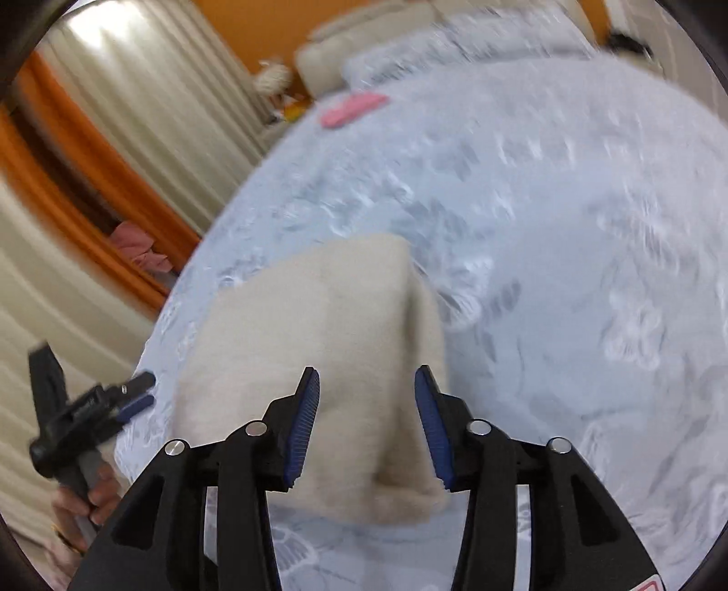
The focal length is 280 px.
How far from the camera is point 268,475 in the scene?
64 millimetres

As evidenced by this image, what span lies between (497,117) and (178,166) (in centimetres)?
149.3

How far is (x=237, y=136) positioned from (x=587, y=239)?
77.40 inches

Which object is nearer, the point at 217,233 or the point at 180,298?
the point at 180,298

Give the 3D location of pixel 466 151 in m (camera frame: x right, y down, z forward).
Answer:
(0.150, -0.232, 0.356)

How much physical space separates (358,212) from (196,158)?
1437 millimetres

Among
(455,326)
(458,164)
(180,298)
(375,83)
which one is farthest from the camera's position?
(375,83)

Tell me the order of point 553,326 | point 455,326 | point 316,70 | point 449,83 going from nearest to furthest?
point 553,326
point 455,326
point 449,83
point 316,70

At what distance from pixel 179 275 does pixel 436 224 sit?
1.44 metres

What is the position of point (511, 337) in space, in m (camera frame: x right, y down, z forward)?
(0.106, 0.023, 0.186)

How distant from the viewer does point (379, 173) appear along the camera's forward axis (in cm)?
42.0

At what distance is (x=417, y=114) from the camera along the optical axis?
1.724 ft

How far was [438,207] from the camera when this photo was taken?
0.31 metres

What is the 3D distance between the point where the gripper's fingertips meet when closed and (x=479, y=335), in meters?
0.11

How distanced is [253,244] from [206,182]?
121.5 centimetres

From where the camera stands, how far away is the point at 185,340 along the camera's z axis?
1.348 feet

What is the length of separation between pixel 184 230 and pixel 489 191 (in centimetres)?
139.2

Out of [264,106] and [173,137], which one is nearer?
[173,137]

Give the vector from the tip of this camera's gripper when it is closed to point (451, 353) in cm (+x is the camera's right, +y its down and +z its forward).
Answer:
(6.3, -0.1, 7.3)

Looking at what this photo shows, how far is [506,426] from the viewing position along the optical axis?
0.15m

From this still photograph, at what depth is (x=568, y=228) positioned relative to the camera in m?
0.21

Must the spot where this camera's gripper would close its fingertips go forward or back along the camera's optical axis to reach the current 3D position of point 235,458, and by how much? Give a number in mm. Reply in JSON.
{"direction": "back", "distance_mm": 66}

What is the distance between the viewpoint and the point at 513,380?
0.17 metres

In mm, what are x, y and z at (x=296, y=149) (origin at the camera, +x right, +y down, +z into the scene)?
(-212, -479, 752)

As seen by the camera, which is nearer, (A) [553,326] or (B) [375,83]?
(A) [553,326]

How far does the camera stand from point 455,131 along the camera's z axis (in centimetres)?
40.8

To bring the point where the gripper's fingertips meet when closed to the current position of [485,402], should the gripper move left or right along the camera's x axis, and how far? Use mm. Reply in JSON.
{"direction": "right", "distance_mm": 80}
